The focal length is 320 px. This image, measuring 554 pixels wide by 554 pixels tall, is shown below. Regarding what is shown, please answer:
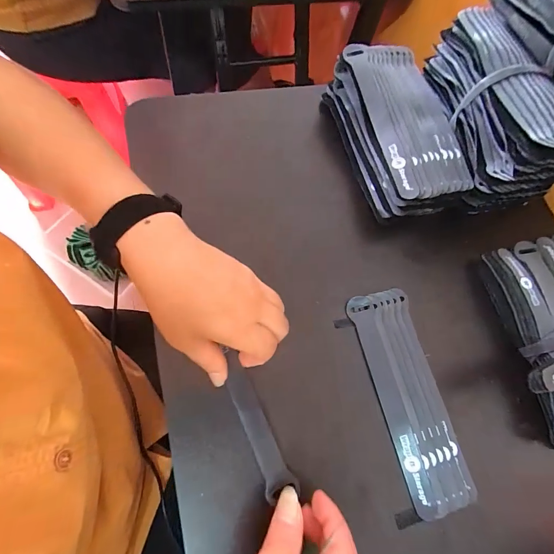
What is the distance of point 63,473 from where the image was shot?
0.22 m

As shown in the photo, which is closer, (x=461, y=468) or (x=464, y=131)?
(x=461, y=468)

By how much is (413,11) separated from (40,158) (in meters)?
0.74

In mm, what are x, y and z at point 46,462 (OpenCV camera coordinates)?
(-150, 121, 211)

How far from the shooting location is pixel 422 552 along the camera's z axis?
27.9 cm

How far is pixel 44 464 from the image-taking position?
209mm

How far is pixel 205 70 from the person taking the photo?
0.64 meters

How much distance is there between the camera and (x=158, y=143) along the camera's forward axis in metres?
0.39

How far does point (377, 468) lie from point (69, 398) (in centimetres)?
26.1

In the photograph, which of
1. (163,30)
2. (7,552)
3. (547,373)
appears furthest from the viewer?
(163,30)

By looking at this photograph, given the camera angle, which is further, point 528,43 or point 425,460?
point 528,43

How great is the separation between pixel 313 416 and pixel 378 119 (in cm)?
32.3

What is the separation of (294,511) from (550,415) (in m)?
0.26

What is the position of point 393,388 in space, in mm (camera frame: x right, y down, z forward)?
(113, 108, 314)

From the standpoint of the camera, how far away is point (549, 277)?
0.34 m

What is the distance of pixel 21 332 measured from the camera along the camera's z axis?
22.1 centimetres

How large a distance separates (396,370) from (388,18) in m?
0.63

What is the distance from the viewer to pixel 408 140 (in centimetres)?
34.8

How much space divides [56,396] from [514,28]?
0.53 m

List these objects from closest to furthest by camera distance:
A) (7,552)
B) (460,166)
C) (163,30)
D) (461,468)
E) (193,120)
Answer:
1. (7,552)
2. (461,468)
3. (460,166)
4. (193,120)
5. (163,30)

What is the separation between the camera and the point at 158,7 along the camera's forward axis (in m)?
0.47

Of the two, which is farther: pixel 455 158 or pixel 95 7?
pixel 95 7

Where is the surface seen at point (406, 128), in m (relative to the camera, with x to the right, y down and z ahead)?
(0.140, -0.160, 0.352)
